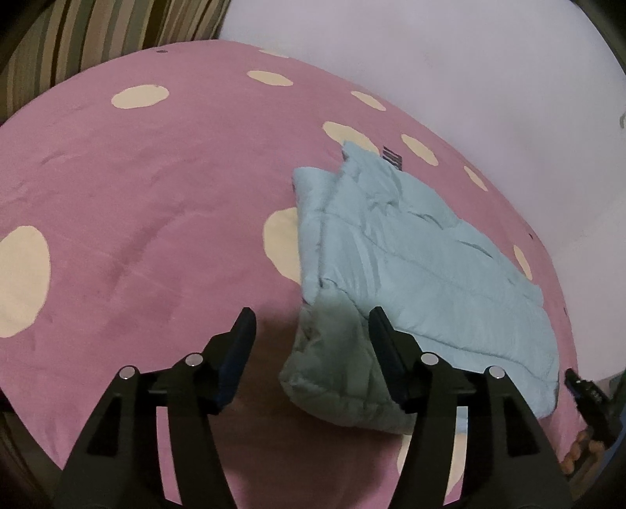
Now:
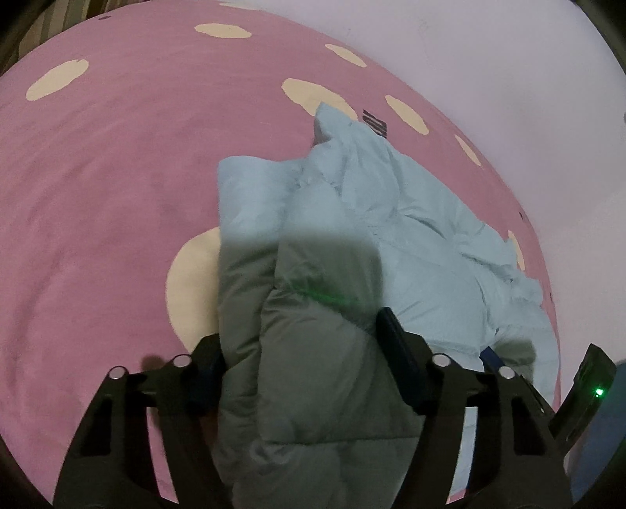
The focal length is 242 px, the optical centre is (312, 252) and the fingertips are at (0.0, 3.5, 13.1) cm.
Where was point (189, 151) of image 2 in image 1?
[267, 163]
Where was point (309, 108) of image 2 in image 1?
[343, 143]
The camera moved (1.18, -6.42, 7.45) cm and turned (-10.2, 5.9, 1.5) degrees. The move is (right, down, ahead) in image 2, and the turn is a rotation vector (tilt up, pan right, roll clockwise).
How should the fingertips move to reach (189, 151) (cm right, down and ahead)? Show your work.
In image 1: (267, 163)
Lens distortion: too large to triangulate
Estimated depth ≈ 14.0 cm
Right of the camera ≈ -8.5 cm
Down from the camera ≈ -7.0 cm
Offset = (right, down, depth) − fingertips = (-8.5, -7.0, 14.0) − (0.0, 3.5, 13.1) = (-8.5, -10.5, 0.9) cm
Between the fingers? no
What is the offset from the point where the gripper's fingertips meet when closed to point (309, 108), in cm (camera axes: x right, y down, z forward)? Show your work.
In image 1: (343, 143)
Lens distortion: too large to triangulate
Estimated depth ≈ 22.7 cm
Right of the camera ≈ -0.3 cm
Down from the camera ≈ -15.6 cm
Offset = (right, down, depth) − fingertips = (-0.3, -15.6, 22.7) − (0.0, 3.5, 13.1) = (-0.3, -19.1, 9.6) cm
Between the fingers? no
